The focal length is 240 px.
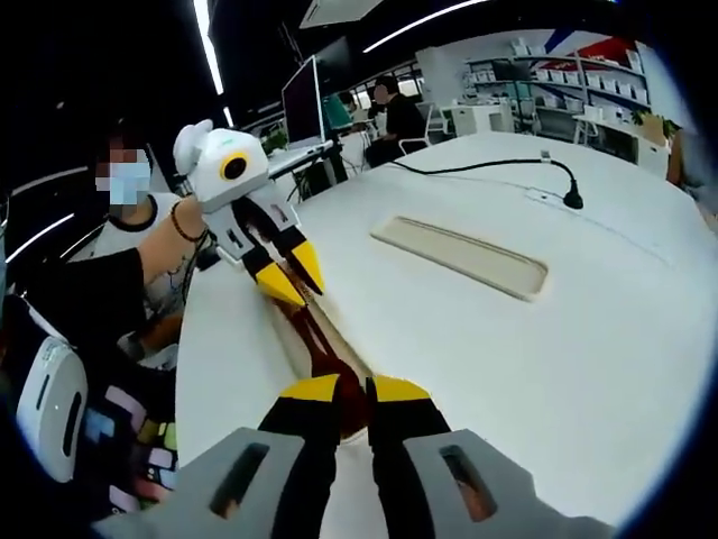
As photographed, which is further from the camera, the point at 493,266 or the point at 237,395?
the point at 493,266

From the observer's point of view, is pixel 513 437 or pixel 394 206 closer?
pixel 513 437

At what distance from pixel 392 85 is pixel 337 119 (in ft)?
2.608

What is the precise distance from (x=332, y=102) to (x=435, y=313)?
5.961 ft

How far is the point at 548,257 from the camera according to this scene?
0.631 feet

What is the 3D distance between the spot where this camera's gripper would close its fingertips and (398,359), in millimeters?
52

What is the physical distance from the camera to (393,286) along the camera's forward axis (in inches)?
9.48

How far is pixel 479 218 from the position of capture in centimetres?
28.8

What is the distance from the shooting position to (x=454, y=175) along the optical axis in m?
0.435

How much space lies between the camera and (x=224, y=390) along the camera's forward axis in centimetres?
18.9

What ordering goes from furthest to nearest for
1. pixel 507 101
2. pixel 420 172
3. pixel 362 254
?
pixel 507 101 > pixel 420 172 > pixel 362 254

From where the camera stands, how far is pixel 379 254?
11.57 inches

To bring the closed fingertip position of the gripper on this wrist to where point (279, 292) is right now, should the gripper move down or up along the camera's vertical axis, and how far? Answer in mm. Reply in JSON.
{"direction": "up", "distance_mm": 36}

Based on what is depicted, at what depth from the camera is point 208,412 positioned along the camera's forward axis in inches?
6.66

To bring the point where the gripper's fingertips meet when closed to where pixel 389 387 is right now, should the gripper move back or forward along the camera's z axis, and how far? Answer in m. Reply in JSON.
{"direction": "back", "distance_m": 0.037}

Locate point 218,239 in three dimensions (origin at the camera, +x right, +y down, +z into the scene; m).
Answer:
(-0.126, -0.027, 0.190)

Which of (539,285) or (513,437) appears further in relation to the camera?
(539,285)

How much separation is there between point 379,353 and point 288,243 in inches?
4.90

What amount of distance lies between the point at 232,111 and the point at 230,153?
556.9 cm

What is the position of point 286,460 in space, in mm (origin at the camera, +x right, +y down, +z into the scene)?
(-18, 49, 44)

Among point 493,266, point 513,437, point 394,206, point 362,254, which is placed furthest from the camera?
point 394,206

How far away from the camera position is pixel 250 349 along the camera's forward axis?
0.744ft

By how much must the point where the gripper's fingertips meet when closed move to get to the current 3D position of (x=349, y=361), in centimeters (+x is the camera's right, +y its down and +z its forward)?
(-1.6, 2.0, 5.7)

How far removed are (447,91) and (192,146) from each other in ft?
19.358

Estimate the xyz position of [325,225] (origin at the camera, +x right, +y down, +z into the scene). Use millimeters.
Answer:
(-54, -79, 421)

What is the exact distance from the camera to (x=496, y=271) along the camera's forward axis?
8.14 inches

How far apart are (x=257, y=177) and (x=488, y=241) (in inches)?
10.12
